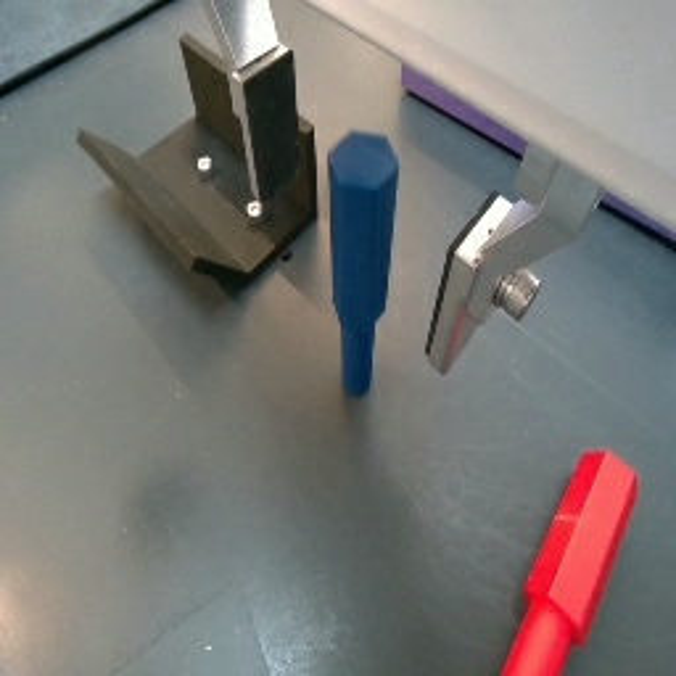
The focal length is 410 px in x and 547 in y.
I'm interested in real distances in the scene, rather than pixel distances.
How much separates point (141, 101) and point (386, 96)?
19.3 cm

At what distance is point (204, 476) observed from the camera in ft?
0.619

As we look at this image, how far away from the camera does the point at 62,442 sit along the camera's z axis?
0.198 meters

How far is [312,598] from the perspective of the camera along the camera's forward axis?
16.5cm

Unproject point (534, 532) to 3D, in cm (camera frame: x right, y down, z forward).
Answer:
(8.7, 6.2, 17.3)

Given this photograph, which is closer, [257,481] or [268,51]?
[268,51]

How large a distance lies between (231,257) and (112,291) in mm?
72

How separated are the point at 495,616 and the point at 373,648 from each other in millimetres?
49

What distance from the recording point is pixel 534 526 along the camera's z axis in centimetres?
17.4

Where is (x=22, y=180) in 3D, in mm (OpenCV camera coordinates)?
(-215, -82, 285)

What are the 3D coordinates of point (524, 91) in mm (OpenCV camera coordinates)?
(32, -30, 67)

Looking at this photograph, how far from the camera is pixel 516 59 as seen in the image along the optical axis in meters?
0.066

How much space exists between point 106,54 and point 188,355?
0.268m

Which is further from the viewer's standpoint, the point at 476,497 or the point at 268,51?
the point at 476,497

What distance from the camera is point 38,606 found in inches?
6.57

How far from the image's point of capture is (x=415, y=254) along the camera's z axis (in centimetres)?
24.4

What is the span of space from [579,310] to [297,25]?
0.977 ft

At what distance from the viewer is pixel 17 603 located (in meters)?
0.168

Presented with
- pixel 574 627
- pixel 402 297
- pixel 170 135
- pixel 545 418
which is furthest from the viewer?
pixel 170 135

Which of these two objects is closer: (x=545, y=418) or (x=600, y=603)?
(x=600, y=603)

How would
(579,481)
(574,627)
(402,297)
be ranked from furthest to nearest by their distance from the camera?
1. (402,297)
2. (579,481)
3. (574,627)

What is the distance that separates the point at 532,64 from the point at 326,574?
0.152 meters

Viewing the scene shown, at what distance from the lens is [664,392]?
0.653 ft
